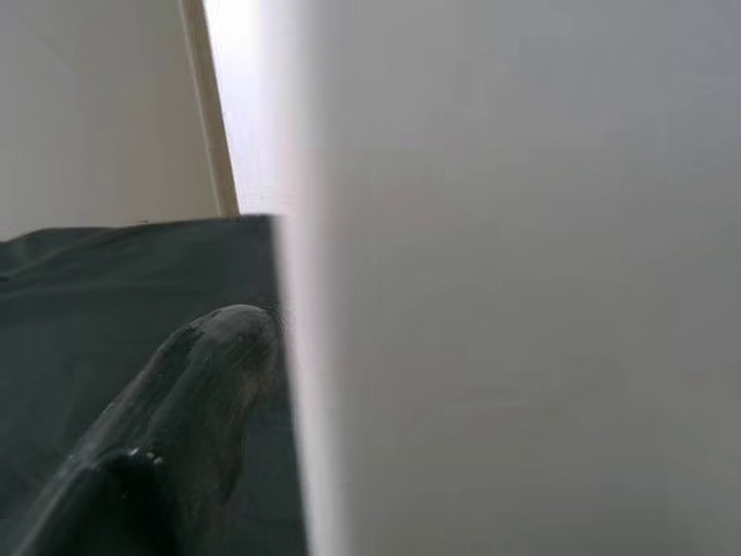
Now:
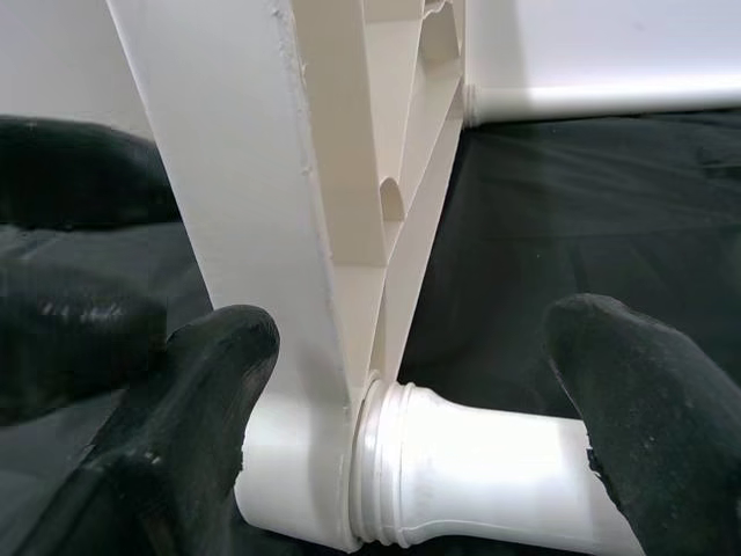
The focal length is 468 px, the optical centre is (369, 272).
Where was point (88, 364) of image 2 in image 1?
moved
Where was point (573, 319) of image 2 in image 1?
on the gripper
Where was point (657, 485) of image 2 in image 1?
on the gripper
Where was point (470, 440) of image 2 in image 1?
out of view
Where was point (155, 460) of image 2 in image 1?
on the gripper
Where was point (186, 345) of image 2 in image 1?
on the gripper
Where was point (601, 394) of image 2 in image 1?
on the gripper
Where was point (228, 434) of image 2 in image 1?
on the gripper
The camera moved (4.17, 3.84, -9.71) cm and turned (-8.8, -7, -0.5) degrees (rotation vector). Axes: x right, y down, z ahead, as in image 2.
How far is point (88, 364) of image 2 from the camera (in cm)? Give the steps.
Same point in image 1: it moved, so can't triangulate
Depth by eye ≈ 6.4 cm
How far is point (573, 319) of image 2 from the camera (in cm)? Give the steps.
Same point in image 1: it moves with the camera, so can't triangulate
Depth by eye ≈ 9.1 cm
